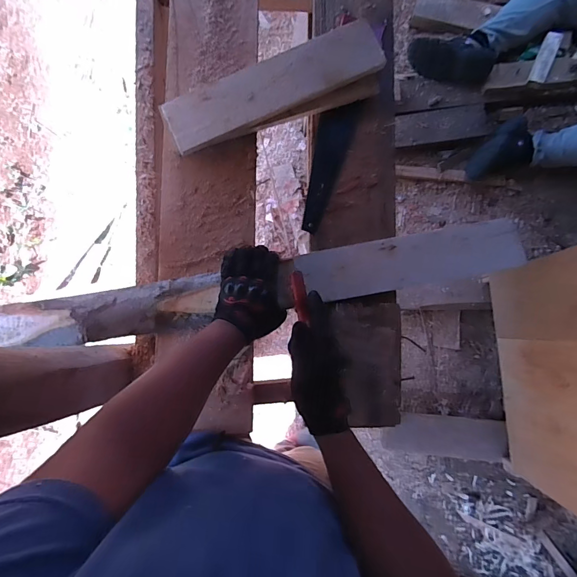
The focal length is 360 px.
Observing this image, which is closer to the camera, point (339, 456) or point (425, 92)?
point (339, 456)

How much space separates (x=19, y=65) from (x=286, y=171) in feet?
6.031

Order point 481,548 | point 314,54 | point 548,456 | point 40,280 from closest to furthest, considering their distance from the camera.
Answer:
point 314,54 → point 548,456 → point 481,548 → point 40,280

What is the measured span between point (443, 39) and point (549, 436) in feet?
4.211

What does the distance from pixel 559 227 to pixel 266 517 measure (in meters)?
1.462

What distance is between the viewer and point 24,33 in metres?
2.084

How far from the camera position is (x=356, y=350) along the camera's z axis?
58.3cm

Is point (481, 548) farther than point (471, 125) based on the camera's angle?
No

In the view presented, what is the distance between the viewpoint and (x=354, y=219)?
25.85 inches

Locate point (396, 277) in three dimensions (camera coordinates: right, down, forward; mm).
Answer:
(187, -19, 626)

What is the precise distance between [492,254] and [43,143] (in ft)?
7.617

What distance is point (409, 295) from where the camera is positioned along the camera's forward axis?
1222 mm

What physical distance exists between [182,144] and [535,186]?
51.19 inches

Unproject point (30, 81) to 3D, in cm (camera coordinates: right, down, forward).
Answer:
(-144.7, -116.1, 203.2)

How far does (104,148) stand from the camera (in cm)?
201.2

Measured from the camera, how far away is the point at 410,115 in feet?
4.285

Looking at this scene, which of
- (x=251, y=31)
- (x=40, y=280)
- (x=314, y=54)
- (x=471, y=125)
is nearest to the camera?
(x=314, y=54)

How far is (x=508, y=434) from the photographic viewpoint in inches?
41.68

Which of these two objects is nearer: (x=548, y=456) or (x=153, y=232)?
(x=153, y=232)

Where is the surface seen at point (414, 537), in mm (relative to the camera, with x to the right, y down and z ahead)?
(145, 287, 417)

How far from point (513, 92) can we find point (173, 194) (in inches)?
51.07

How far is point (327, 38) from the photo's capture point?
61.6cm

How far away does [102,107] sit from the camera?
2.034 meters
